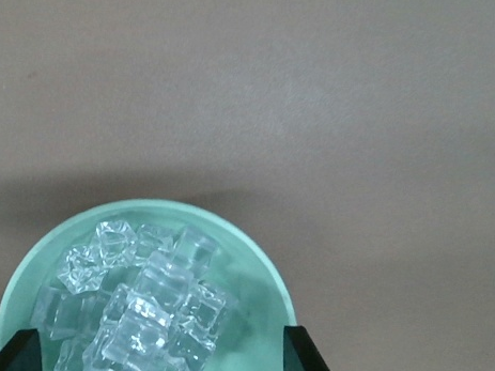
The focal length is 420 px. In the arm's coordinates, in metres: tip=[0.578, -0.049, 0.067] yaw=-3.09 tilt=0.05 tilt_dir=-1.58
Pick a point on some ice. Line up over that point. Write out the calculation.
Ice: at (140, 328)
Going straight down, the gripper lands at: (167, 297)
Gap right in the picture ≈ -0.014 m
Gap up in the picture ≈ -0.016 m
Picture right, in the arm's axes = (cos(yaw), sin(yaw)) = (cos(-3.09), sin(-3.09)) = (-0.999, -0.052)
Picture up, in the arm's axes = (-sin(yaw), cos(yaw)) = (0.052, -0.999)
Move = gap right × picture right + gap up × picture up = -0.014 × (-0.999, -0.052) + (-0.016) × (0.052, -0.999) = (0.013, 0.017) m
Goal = tip + move = (0.578, -0.049) + (0.013, 0.017) = (0.591, -0.032) m
Length of the move = √(0.013² + 0.017²) = 0.021 m
Already lined up (within 0.02 m)? 0.021 ≥ 0.02, so no
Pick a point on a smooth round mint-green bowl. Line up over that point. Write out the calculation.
Smooth round mint-green bowl: at (257, 281)
Going straight down, the gripper lands at: (167, 297)
Gap right in the picture ≈ 0.043 m
Gap up in the picture ≈ 0.012 m
Picture right, in the arm's axes = (cos(yaw), sin(yaw)) = (cos(-3.09), sin(-3.09)) = (-0.999, -0.052)
Picture up, in the arm's axes = (-sin(yaw), cos(yaw)) = (0.052, -0.999)
Move = gap right × picture right + gap up × picture up = 0.043 × (-0.999, -0.052) + 0.012 × (0.052, -0.999) = (-0.042, -0.014) m
Goal = tip + move = (0.578, -0.049) + (-0.042, -0.014) = (0.536, -0.063) m
Length of the move = √((-0.042)² + (-0.014)²) = 0.044 m
Already lined up (within 0.02 m)? 0.044 ≥ 0.02, so no
